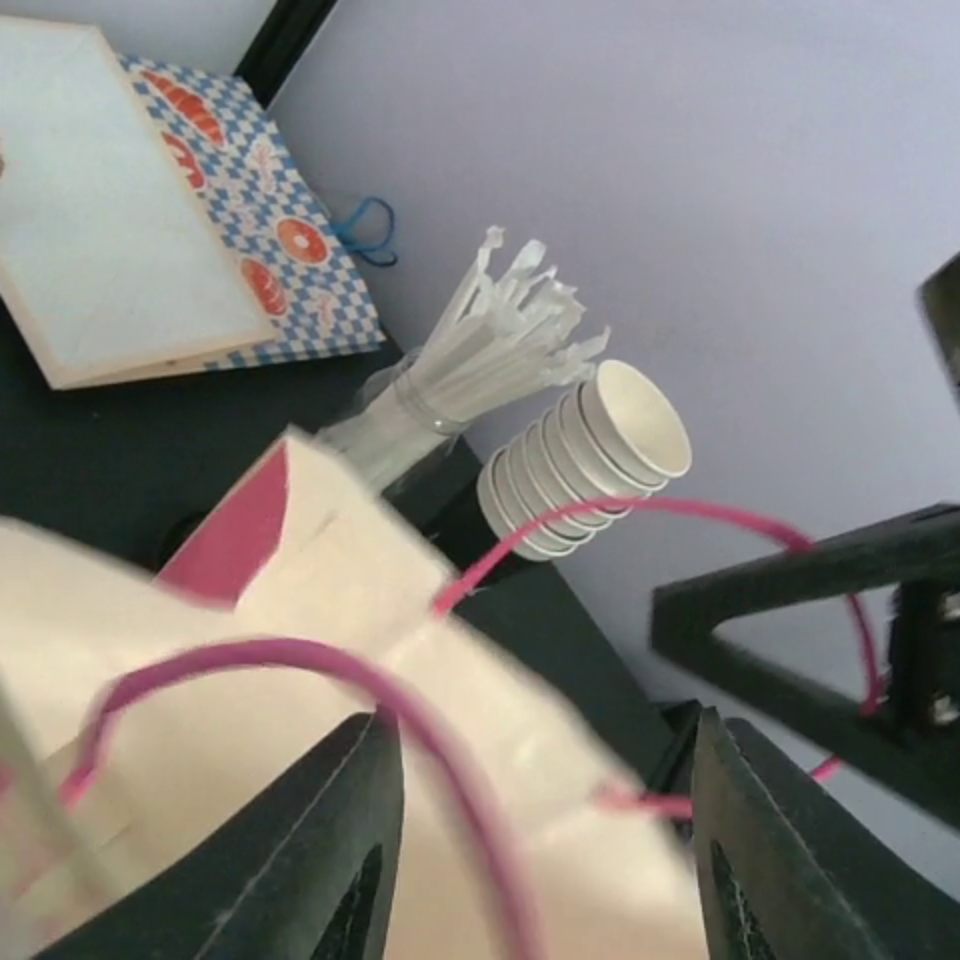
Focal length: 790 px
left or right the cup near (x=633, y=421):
right
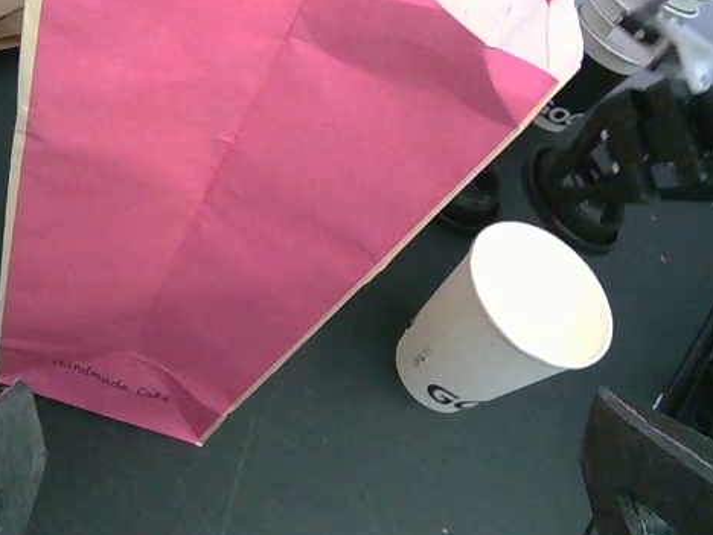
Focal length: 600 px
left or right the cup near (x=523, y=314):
right
